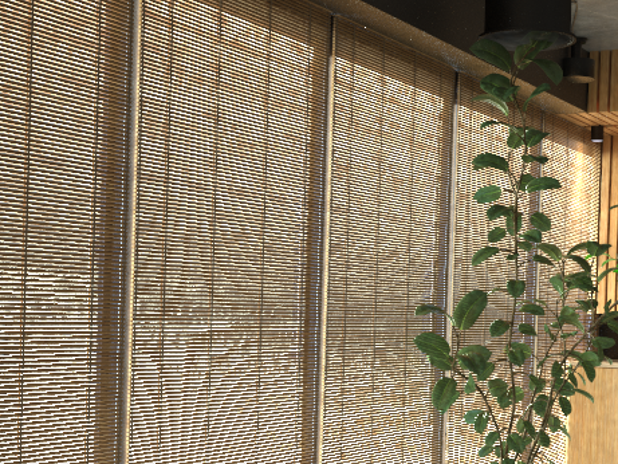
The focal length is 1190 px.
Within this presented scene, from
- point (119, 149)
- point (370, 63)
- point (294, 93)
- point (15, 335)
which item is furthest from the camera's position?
point (370, 63)

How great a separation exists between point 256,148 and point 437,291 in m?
2.18

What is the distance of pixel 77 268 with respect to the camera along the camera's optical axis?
431cm

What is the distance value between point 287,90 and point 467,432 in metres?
2.81

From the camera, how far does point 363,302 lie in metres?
6.15

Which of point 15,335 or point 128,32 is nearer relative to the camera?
point 15,335

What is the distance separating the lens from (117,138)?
4.51 meters

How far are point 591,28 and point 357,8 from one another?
103 inches

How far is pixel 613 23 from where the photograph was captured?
7.64 metres

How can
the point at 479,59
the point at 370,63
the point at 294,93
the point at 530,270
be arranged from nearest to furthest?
the point at 294,93, the point at 370,63, the point at 479,59, the point at 530,270

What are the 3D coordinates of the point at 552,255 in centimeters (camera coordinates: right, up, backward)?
(165, -16, -799)

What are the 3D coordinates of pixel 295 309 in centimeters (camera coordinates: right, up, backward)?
(-6, -36, -558)

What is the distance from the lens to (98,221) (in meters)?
4.41

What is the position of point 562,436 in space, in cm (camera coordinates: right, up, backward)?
(191, -154, -882)

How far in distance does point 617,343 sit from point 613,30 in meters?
2.86

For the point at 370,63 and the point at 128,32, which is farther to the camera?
the point at 370,63

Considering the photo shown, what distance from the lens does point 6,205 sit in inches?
158

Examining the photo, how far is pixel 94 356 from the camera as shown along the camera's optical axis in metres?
4.39

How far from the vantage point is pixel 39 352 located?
4.15 m

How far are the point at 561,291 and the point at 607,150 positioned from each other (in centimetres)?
189

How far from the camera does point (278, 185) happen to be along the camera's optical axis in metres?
5.46

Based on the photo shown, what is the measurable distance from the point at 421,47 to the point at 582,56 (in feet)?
7.33

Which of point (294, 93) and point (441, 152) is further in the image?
point (441, 152)
